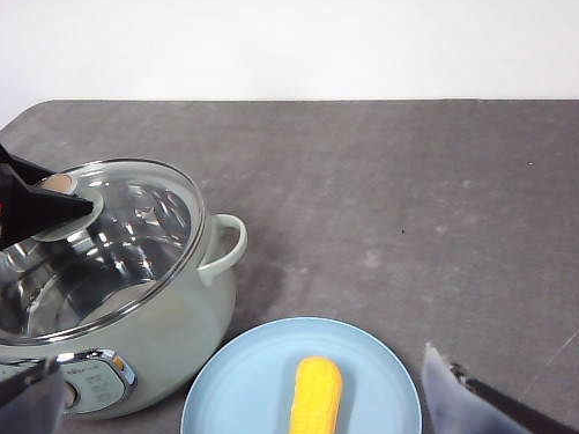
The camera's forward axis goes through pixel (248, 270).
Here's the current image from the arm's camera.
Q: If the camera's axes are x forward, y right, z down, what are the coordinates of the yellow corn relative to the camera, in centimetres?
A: (42.3, 5.6, 10.2)
